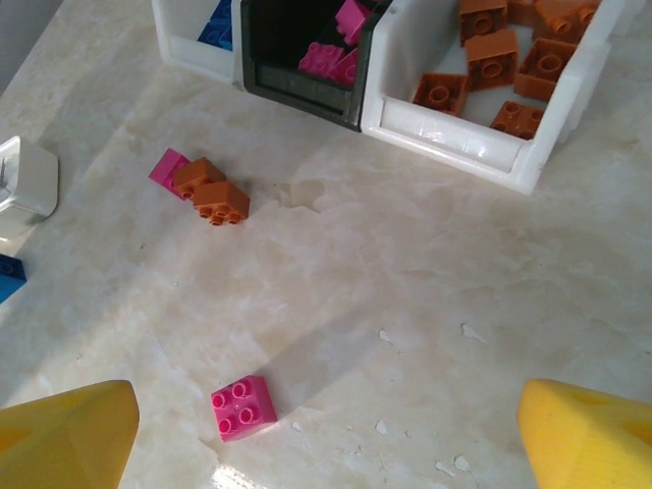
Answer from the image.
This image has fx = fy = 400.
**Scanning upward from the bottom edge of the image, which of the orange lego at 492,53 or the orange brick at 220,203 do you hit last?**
the orange lego

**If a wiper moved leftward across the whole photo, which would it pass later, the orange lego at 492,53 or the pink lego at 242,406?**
the pink lego

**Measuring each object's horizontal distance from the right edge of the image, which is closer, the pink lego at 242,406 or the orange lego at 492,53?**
the orange lego

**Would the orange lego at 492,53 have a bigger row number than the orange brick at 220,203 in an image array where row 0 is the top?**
no

